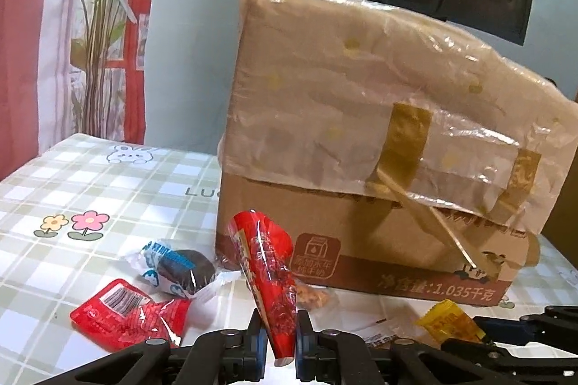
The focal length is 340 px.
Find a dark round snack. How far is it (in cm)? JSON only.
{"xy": [188, 269], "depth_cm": 22.3}
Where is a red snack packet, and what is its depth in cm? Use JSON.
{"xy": [120, 317], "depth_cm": 21.6}
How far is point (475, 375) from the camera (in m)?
0.069
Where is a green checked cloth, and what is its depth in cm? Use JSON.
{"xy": [7, 275], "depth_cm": 21.7}
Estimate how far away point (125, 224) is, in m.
0.312
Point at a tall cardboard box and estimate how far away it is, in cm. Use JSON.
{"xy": [368, 113], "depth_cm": 20.1}
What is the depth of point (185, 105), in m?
1.160
